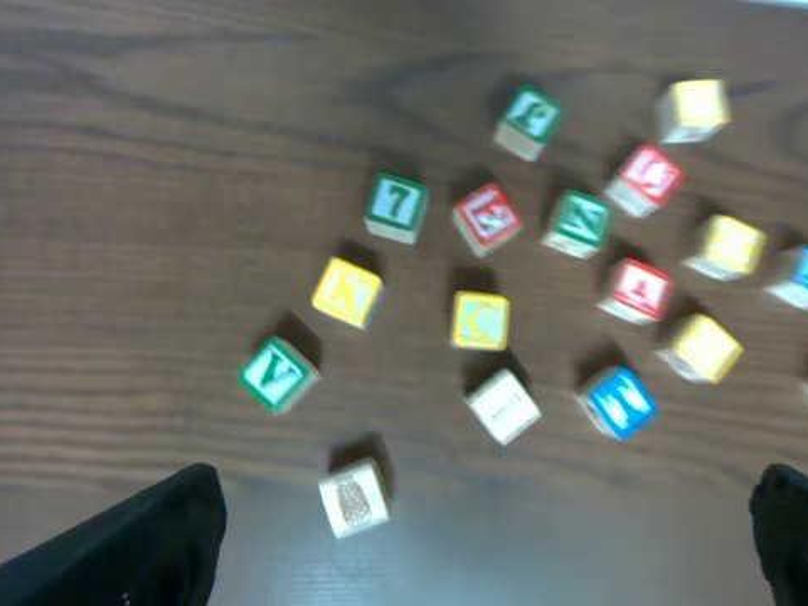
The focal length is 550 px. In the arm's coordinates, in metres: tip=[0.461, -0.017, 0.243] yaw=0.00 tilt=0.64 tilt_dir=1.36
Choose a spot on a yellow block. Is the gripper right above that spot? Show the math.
Yellow block: at (482, 310)
Spot straight below the gripper: (418, 424)
Offset right in the picture ≈ 0.034 m
Offset up in the picture ≈ 0.067 m
Picture right, in the arm's axes = (cos(yaw), sin(yaw)) = (cos(0.00), sin(0.00)) = (1.000, 0.000)
Picture up, in the arm's axes = (-sin(yaw), cos(yaw)) = (0.000, 1.000)
Move = offset right × picture right + offset up × picture up = 0.034 × (1.000, 0.000) + 0.067 × (0.000, 1.000) = (0.034, 0.067) m
Target = tip + move = (0.461, -0.017) + (0.034, 0.067) = (0.495, 0.050) m
Distance to move = √(0.034² + 0.067²) = 0.075 m
Lined up (within 0.02 m)? 0.075 ≥ 0.02, so no
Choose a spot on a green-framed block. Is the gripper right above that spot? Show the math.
Green-framed block: at (280, 376)
Spot straight below the gripper: (418, 424)
Offset right in the picture ≈ -0.077 m
Offset up in the picture ≈ 0.027 m
Picture right, in the arm's axes = (cos(yaw), sin(yaw)) = (cos(0.00), sin(0.00)) = (1.000, 0.000)
Picture up, in the arm's axes = (-sin(yaw), cos(yaw)) = (0.000, 1.000)
Move = offset right × picture right + offset up × picture up = -0.077 × (1.000, 0.000) + 0.027 × (0.000, 1.000) = (-0.077, 0.027) m
Target = tip + move = (0.461, -0.017) + (-0.077, 0.027) = (0.384, 0.010) m
Distance to move = √((-0.077)² + 0.027²) = 0.082 m
Lined up (within 0.02 m)? 0.082 ≥ 0.02, so no
